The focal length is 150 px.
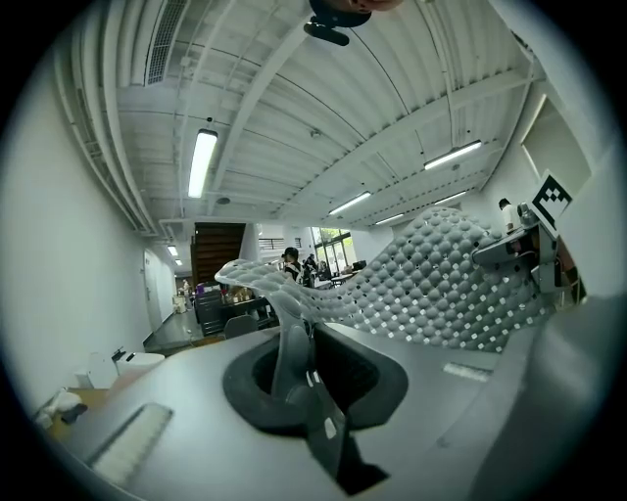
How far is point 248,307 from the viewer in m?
2.465

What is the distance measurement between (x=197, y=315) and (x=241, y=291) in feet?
3.302

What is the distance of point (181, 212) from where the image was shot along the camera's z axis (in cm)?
218.9

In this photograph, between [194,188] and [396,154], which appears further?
[396,154]

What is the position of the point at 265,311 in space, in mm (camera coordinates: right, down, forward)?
(-1073, 1435, 3174)

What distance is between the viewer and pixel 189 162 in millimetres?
1438

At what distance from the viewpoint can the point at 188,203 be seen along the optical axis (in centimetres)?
223.1

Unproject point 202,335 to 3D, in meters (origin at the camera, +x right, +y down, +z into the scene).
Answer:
(-2.118, 1.666, 2.242)

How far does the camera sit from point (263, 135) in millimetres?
1431

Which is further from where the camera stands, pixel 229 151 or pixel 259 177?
pixel 259 177

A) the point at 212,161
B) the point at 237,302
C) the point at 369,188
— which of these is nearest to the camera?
the point at 212,161

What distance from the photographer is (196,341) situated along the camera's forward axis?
1.949 m

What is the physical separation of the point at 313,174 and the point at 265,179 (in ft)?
2.769

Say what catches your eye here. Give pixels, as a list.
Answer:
- sheet [441, 285]

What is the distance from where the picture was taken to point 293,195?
121.64 inches

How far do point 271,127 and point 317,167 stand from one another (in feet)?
3.610

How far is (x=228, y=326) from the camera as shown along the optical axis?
4.961 feet

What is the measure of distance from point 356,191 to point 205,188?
3187mm
